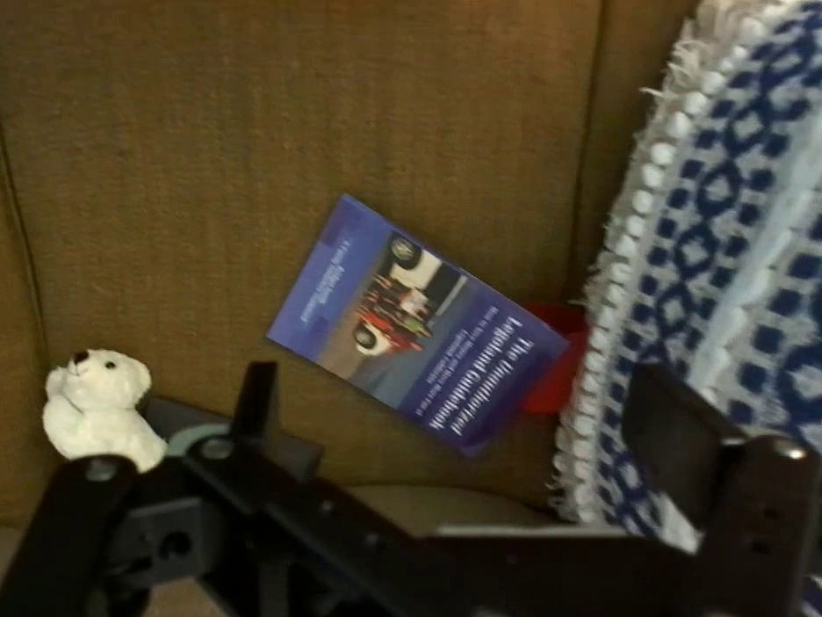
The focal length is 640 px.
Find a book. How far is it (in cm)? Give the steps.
Pixel: (415, 326)
Opposite edges: (304, 264), (519, 400)
Apparent size = √((519 − 304)² + (400 − 264)²) = 254 px
True size ≈ 22.9 cm
Distance = focal length × true size ÷ apparent size = 640 × 22.9 ÷ 254 = 57.7 cm
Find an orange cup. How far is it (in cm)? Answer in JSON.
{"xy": [557, 373], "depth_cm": 56.7}
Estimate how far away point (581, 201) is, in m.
0.58
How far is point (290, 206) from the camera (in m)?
0.58
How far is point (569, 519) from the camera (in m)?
0.62
